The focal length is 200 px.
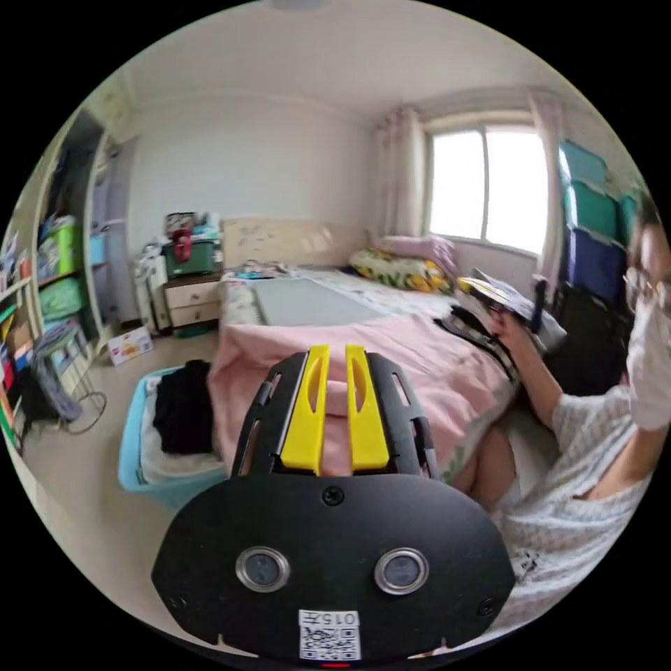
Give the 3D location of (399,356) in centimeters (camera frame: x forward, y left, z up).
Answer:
(44.0, -14.4, -3.4)

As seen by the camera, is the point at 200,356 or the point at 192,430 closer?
the point at 192,430

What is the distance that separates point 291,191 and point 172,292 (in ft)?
6.54

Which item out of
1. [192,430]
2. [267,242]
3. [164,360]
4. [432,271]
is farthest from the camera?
[267,242]

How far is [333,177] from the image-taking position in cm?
234.0

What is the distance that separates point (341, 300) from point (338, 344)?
69.3 cm

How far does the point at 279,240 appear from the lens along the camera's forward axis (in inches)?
92.43

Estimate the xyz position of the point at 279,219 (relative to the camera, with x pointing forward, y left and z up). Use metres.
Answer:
(2.256, 0.767, 1.643)

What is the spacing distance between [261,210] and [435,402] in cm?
280.6

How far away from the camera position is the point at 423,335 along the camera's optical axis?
580 mm

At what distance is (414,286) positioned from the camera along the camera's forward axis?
1.75 metres

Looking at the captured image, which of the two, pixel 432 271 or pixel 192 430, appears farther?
pixel 432 271

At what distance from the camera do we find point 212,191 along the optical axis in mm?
1687

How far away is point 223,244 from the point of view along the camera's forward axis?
1986 millimetres

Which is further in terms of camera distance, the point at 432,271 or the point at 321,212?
the point at 321,212

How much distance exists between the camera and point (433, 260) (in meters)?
1.74

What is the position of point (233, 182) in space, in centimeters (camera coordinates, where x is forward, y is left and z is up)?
(176.0, 131.3, 201.4)

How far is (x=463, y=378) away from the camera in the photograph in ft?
1.29

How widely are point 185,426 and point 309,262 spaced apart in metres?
2.58

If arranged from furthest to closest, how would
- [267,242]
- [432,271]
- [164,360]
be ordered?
1. [267,242]
2. [432,271]
3. [164,360]

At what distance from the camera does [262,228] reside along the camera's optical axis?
2183 mm

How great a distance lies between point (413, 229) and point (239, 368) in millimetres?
2737

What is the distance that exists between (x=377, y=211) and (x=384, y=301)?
2.28 meters
